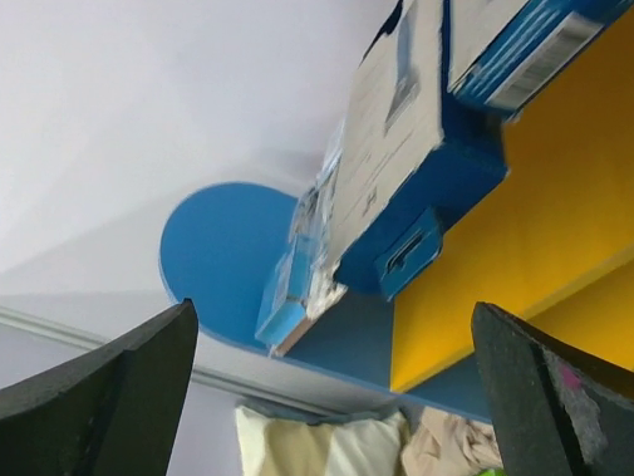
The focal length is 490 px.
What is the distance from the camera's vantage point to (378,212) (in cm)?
21.3

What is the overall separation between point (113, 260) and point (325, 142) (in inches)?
17.65

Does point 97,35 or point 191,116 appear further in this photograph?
point 191,116

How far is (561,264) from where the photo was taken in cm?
32.9

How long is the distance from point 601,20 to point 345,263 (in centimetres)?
14.7

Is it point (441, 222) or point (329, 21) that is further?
point (329, 21)

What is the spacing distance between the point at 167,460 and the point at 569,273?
0.29m

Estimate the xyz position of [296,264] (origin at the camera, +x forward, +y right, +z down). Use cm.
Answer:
(41.5, -1.7, 2.2)

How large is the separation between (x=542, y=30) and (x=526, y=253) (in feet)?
0.80

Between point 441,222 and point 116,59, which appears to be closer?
point 441,222

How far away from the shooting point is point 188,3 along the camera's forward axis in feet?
1.47

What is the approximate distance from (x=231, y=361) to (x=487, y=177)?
935 mm

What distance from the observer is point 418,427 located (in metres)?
0.93

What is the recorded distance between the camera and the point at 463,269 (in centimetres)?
44.3

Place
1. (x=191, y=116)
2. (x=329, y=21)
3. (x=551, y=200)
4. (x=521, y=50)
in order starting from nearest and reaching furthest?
(x=521, y=50)
(x=551, y=200)
(x=329, y=21)
(x=191, y=116)

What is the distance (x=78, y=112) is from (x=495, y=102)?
0.53m

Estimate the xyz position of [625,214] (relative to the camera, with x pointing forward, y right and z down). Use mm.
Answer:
(292, 190, -15)

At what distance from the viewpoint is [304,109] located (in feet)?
1.69

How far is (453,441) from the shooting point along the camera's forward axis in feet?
2.37

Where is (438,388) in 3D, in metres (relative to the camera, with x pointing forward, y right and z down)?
(0.519, 0.131, 0.162)

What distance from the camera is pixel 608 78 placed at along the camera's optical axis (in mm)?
345

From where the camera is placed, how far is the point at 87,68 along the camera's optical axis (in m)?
0.52

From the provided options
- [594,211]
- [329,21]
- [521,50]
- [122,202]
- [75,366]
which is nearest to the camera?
[75,366]
